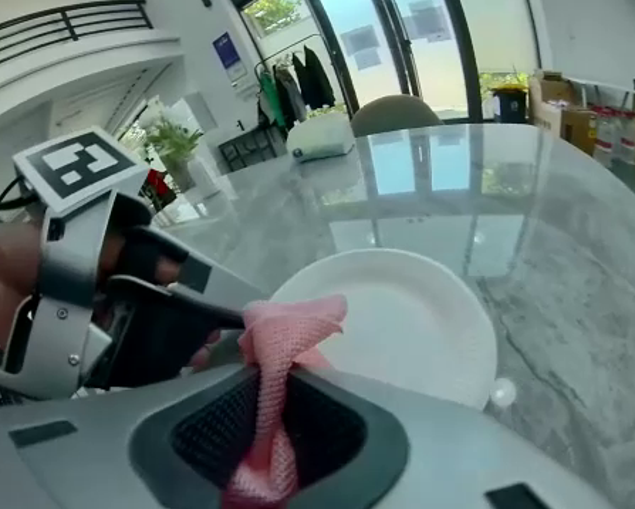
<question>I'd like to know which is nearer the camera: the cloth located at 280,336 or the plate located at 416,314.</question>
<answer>The cloth</answer>
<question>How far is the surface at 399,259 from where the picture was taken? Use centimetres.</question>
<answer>17.0 cm</answer>
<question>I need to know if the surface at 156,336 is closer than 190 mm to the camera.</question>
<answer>Yes</answer>
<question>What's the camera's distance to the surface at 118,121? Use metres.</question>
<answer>2.922 m</answer>
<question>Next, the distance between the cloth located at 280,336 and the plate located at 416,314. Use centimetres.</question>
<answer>9.5 cm</answer>
